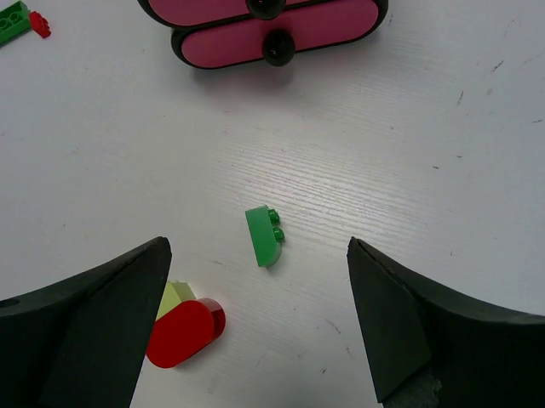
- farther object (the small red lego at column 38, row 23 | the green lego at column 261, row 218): small red lego
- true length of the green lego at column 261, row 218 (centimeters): 5
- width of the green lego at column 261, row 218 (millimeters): 26
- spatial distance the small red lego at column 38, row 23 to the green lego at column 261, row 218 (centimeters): 36
